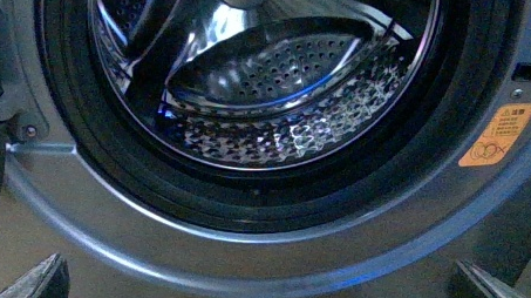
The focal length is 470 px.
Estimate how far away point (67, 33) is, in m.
0.370
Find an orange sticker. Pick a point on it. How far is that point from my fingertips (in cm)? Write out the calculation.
Where the fingertips would meet: pixel (256, 270), depth ~ 10.2 cm
Orange sticker: pixel (510, 120), depth ~ 39.7 cm
Ahead = object depth - fingertip depth = 39.7 - 10.2 = 29.5 cm
Right of the fingertips ~ 24.7 cm
Down from the fingertips ~ -7.4 cm
Straight-line distance = sqrt(ahead**2 + right**2 + down**2) = sqrt(29.5**2 + 24.7**2 + (-7.4)**2) = 39.2 cm
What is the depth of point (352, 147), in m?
0.506
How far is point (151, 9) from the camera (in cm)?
77.8
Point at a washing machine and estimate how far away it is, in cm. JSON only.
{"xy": [348, 148], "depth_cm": 50.7}
